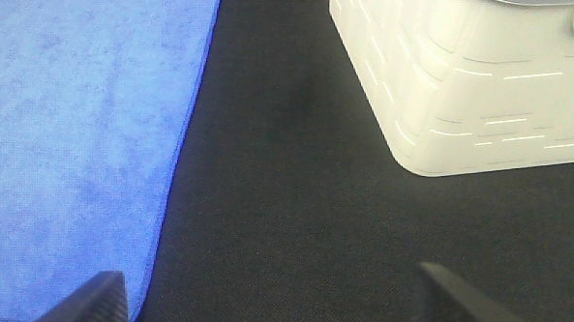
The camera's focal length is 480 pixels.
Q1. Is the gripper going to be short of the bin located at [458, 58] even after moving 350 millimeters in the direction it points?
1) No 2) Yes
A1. 1

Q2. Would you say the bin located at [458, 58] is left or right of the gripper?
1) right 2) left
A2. 1

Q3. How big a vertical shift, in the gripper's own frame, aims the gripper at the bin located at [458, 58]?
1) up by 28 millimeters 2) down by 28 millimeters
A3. 1

